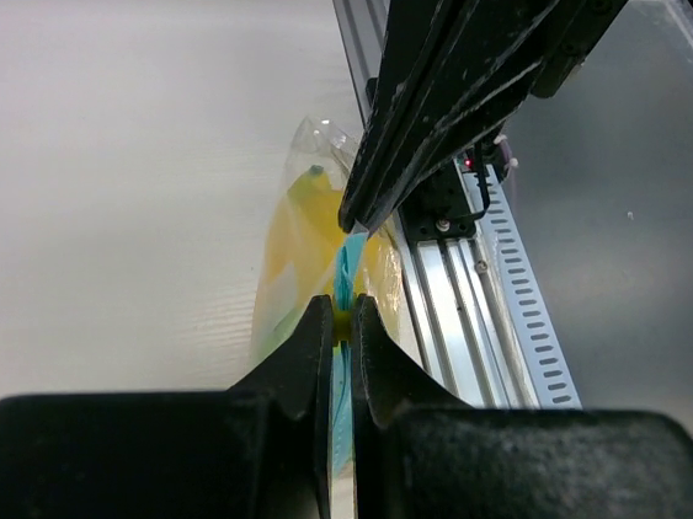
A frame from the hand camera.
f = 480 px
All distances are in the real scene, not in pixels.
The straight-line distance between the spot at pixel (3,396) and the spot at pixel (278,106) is 13.5 in.
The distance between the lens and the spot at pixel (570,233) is 19.6 in.
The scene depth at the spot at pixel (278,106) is 19.2 in.
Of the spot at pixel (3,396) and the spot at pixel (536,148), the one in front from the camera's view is the spot at pixel (3,396).
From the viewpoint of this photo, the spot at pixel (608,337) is 17.9 in away.
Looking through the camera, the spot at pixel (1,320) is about 13.8 in away.
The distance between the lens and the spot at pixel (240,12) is 21.0 in.
